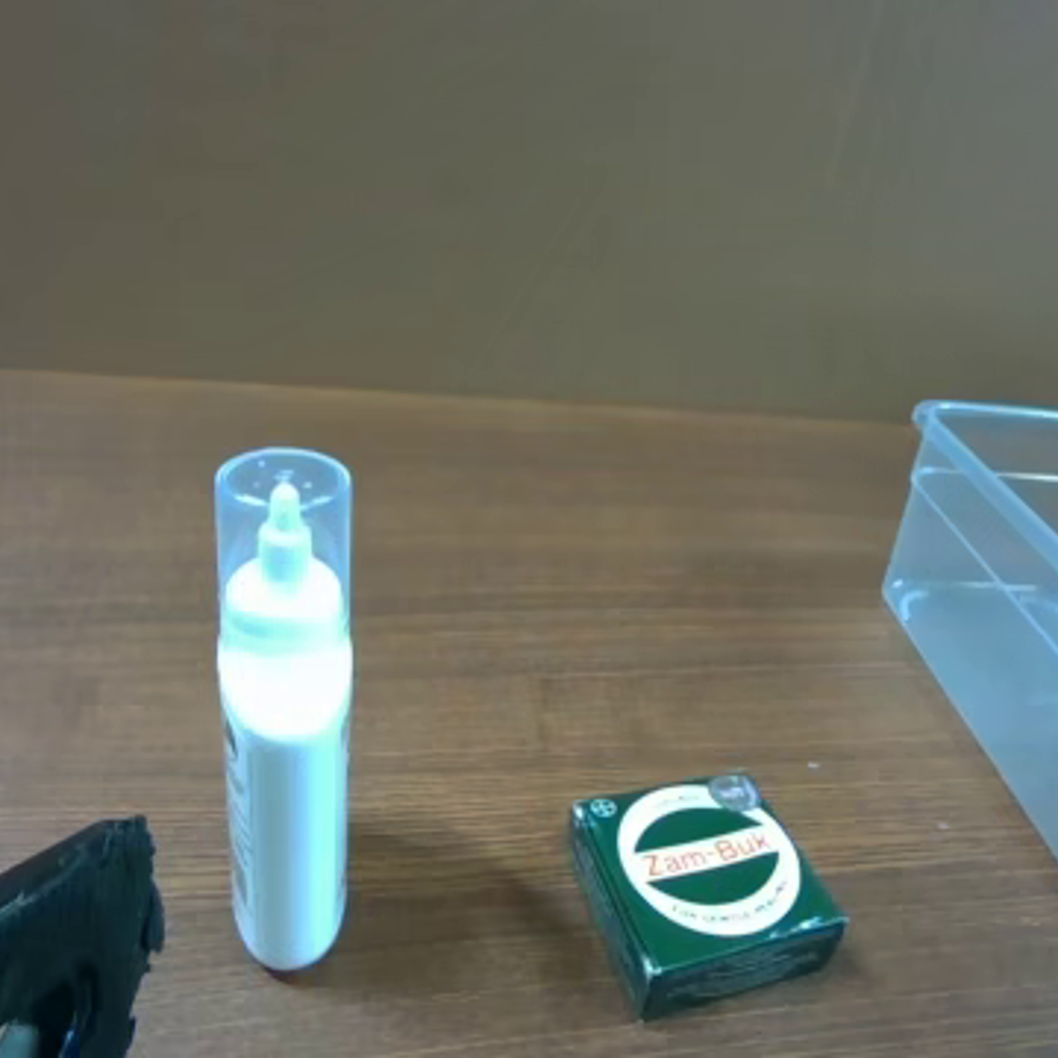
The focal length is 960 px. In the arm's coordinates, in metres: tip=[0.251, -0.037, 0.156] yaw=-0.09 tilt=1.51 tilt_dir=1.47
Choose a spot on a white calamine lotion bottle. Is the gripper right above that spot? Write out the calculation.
White calamine lotion bottle: pixel (283, 486)
Spot straight below the gripper: below the picture
Gap right in the picture ≈ -0.070 m
Gap up in the picture ≈ 0.123 m
Picture right, in the arm's axes = (cos(yaw), sin(yaw)) = (cos(-0.09), sin(-0.09)) = (0.996, -0.090)
Picture up, in the arm's axes = (-sin(yaw), cos(yaw)) = (0.090, 0.996)
Move = gap right × picture right + gap up × picture up = -0.070 × (0.996, -0.090) + 0.123 × (0.090, 0.996) = (-0.059, 0.129) m
Target = tip + move = (0.251, -0.037) + (-0.059, 0.129) = (0.192, 0.092) m
Distance to move = √((-0.059)² + 0.129²) = 0.142 m
Lined up (within 0.02 m)? 0.142 ≥ 0.02, so no
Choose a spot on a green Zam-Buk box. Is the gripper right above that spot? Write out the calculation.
Green Zam-Buk box: pixel (721, 921)
Spot straight below the gripper: below the picture
Gap right in the picture ≈ 0.052 m
Gap up in the picture ≈ 0.112 m
Picture right, in the arm's axes = (cos(yaw), sin(yaw)) = (cos(-0.09), sin(-0.09)) = (0.996, -0.090)
Picture up, in the arm's axes = (-sin(yaw), cos(yaw)) = (0.090, 0.996)
Move = gap right × picture right + gap up × picture up = 0.052 × (0.996, -0.090) + 0.112 × (0.090, 0.996) = (0.062, 0.107) m
Target = tip + move = (0.251, -0.037) + (0.062, 0.107) = (0.313, 0.070) m
Distance to move = √(0.062² + 0.107²) = 0.124 m
Lined up (within 0.02 m)? 0.124 ≥ 0.02, so no
